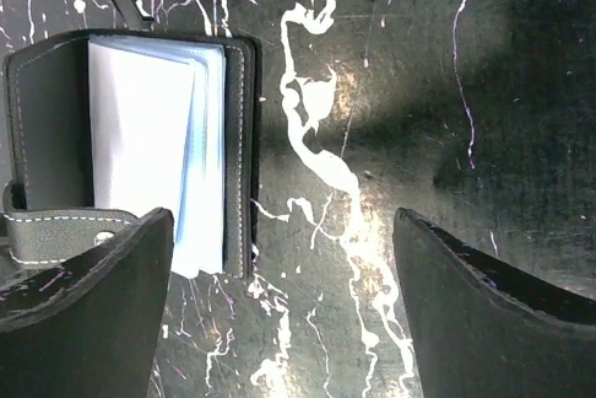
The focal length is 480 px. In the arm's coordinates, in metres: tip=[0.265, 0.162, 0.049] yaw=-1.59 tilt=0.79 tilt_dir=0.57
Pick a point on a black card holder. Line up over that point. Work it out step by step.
Black card holder: pixel (49, 198)
Where the gripper would land: (336, 190)
Gap right in the image ≈ -0.100 m
Gap up in the image ≈ -0.004 m
Image right, in the arm's axes = (cos(yaw), sin(yaw)) = (cos(-1.59), sin(-1.59)) = (-0.019, -1.000)
Image up, in the arm's axes = (-sin(yaw), cos(yaw)) = (1.000, -0.019)
Move = gap right × image right + gap up × image up = -0.100 × (-0.019, -1.000) + (-0.004) × (1.000, -0.019) = (-0.002, 0.100) m
Goal = tip + move = (0.265, 0.162) + (-0.002, 0.100) = (0.263, 0.262) m
Length of the move = √((-0.002)² + 0.100²) = 0.100 m
Lined up before moving (within 0.02 m)? 0.100 ≥ 0.02, so no
